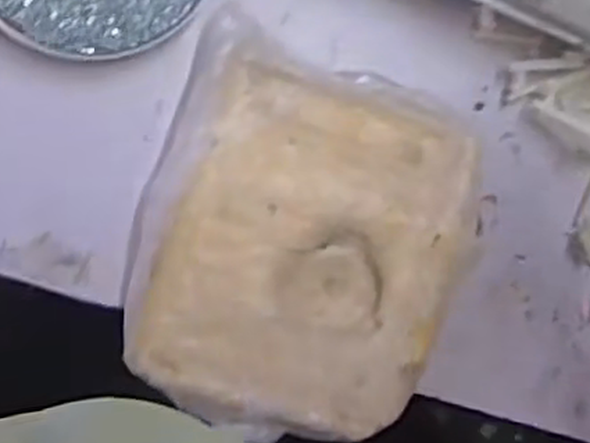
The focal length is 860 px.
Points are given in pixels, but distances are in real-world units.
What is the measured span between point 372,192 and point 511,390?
14.9cm

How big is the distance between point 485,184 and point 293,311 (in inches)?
5.26

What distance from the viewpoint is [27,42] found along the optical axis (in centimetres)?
43.4

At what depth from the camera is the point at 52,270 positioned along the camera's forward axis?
464mm

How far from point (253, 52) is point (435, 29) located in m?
0.109

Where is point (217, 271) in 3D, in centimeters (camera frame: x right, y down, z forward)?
(-4.1, 2.6, 45.1)

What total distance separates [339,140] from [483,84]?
9.7cm

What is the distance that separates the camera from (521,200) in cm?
49.7

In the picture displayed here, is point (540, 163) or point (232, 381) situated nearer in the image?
point (232, 381)

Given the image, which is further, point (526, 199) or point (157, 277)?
point (526, 199)

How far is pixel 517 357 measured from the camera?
0.506m

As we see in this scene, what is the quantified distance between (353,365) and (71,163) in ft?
0.615

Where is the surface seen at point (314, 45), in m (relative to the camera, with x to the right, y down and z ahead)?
(0.011, -0.099, 0.475)

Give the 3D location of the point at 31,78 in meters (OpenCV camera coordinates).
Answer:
(-0.141, -0.077, 0.453)

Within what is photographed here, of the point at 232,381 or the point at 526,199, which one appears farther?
the point at 526,199

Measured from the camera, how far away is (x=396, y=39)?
479 mm

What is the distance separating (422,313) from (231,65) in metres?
0.164

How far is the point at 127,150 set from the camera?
1.526ft

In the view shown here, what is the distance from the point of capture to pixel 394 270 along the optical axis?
0.464 metres

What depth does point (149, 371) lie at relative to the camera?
44.5 centimetres

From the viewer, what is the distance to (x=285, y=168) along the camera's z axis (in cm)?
45.2
